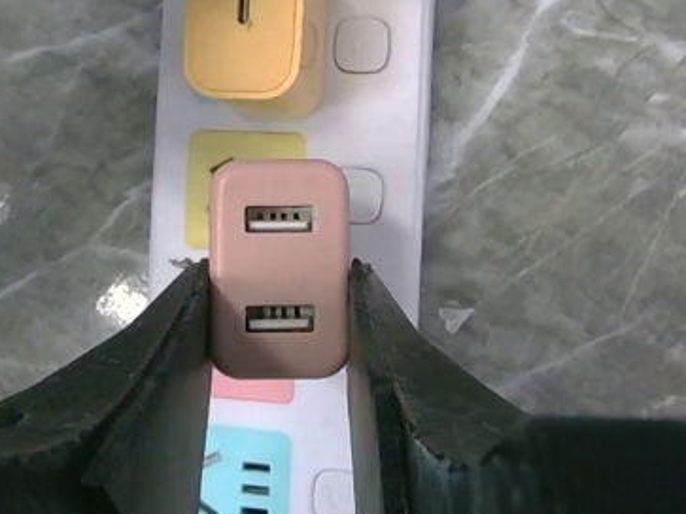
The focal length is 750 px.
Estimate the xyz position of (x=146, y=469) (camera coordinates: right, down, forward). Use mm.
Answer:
(-23, 24, 87)

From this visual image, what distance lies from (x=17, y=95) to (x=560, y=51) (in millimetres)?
181

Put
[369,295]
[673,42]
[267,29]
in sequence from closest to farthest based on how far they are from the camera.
[369,295], [267,29], [673,42]

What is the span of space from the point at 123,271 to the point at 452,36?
0.431 ft

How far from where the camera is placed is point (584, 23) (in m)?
0.22

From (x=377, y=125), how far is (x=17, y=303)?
0.461 ft

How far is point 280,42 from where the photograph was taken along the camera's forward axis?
0.535 ft

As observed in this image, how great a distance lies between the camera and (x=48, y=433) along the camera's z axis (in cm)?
6.8

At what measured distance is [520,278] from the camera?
0.23 metres

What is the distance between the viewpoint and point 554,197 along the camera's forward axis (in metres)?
0.23

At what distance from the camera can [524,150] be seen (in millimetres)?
228

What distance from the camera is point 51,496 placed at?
5.7 centimetres

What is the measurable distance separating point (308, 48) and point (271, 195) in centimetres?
5.4

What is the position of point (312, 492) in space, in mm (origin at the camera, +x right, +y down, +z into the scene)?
(-9, 65, 211)

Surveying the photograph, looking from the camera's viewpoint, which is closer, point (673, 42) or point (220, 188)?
point (220, 188)

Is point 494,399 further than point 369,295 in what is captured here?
No

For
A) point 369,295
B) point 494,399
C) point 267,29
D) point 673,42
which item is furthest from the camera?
point 673,42

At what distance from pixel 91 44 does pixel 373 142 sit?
0.361ft

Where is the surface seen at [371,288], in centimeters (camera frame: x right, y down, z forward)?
(0.5, 0.5, 12.8)

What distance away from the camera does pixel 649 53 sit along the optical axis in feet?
0.73

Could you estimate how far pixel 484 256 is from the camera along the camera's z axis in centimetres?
23.2

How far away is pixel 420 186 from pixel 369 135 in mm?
20

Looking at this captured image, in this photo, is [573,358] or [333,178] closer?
[333,178]
